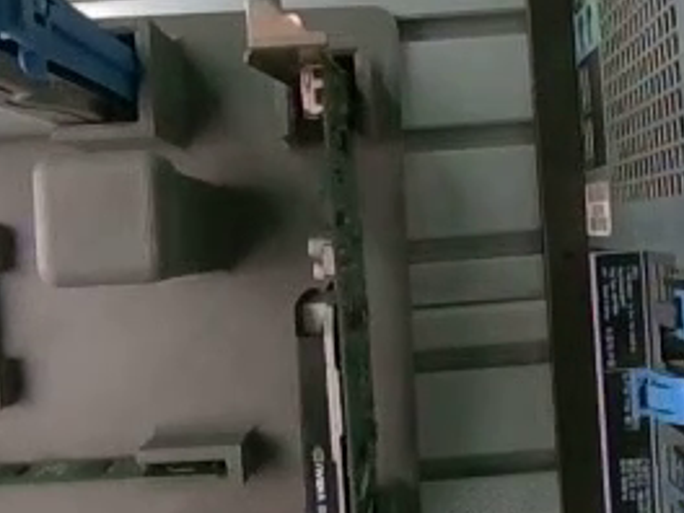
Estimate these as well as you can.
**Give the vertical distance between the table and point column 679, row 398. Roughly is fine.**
around 13 cm

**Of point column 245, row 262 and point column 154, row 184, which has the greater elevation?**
point column 154, row 184

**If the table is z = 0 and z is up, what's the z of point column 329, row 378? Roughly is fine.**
around 7 cm

